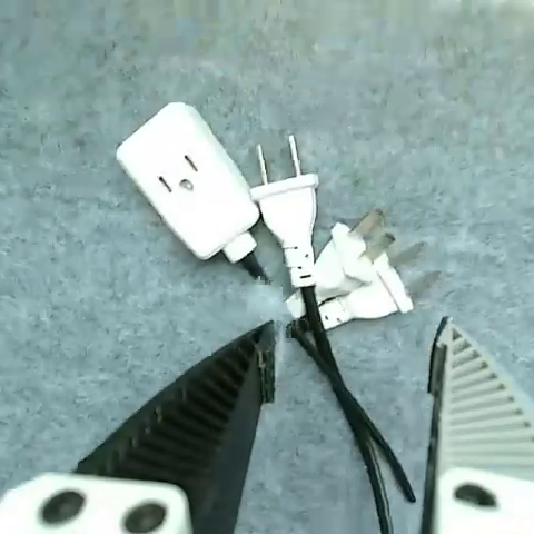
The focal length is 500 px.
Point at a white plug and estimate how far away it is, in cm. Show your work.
Pixel: (175, 160)
Edge pixels: (146, 122), (248, 253)
Span in the image = √((248 - 146)² + (253 - 122)²) = 166 px
Real span ≈ 5.7 cm
Depth = focal length · real span / span in the image = 500 · 5.7 / 166 = 17.2 cm
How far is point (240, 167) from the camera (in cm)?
18.9
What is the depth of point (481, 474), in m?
0.077
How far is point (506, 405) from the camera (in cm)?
9.6
